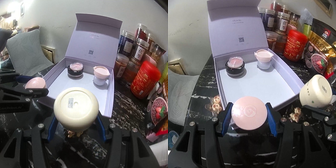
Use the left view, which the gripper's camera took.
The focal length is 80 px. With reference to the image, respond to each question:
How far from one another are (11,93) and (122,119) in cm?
29.3

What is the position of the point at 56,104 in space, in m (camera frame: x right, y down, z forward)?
(-0.029, 0.022, 0.080)

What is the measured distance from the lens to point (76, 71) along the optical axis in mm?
308

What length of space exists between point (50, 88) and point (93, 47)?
24.9 centimetres

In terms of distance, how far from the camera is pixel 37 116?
0.621 feet

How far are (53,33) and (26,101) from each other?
87.4 cm

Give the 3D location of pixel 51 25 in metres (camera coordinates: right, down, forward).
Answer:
(-0.340, -0.657, 0.650)

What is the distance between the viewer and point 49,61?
882 millimetres

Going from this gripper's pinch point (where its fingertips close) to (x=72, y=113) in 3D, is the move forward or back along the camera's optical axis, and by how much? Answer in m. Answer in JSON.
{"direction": "back", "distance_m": 0.050}

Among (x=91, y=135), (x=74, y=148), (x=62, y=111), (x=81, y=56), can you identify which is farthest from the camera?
(x=81, y=56)

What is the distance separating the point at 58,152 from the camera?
132 millimetres

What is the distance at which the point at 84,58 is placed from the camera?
332 mm

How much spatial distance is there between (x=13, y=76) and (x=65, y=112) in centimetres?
14.9

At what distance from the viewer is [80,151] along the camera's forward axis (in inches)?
5.64

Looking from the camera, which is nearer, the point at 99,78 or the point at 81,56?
the point at 99,78

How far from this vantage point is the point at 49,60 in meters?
0.936

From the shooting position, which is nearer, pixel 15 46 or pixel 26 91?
pixel 26 91

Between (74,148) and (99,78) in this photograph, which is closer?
(74,148)

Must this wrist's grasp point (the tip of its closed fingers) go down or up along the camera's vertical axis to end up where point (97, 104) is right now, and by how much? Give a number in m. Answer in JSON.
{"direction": "up", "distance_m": 0.023}

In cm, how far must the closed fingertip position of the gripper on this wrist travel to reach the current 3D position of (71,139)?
10.3

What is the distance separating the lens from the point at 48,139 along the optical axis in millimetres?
54

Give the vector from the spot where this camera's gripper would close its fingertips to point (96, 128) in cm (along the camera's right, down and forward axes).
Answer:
(4.7, 7.6, 6.8)

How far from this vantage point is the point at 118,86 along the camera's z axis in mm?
335

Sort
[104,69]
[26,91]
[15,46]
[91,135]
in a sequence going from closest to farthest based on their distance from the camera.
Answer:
[26,91], [91,135], [104,69], [15,46]

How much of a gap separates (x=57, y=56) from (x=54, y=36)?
0.822 ft

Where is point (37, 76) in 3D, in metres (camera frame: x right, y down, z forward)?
(-0.208, -0.037, 0.315)

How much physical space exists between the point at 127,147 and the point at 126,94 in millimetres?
286
